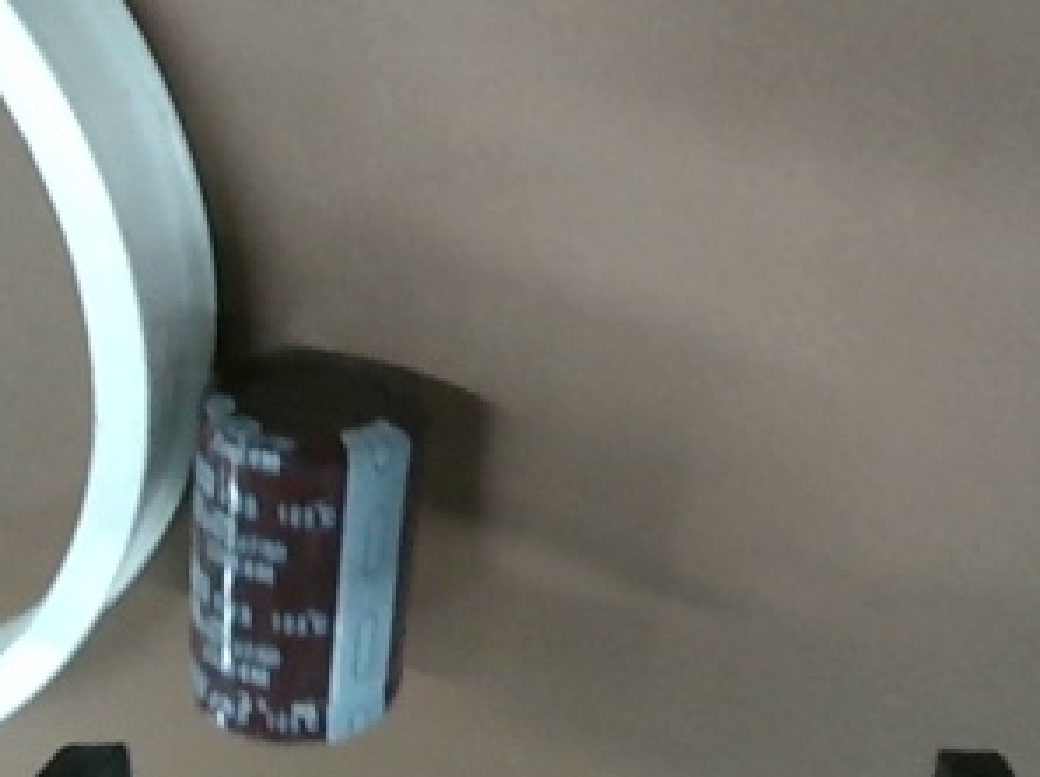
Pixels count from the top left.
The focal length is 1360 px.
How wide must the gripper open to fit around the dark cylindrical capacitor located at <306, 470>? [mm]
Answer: About 28 millimetres
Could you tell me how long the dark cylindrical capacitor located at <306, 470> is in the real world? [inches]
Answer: About 2.1 inches
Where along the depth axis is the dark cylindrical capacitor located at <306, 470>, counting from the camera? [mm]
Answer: About 169 millimetres
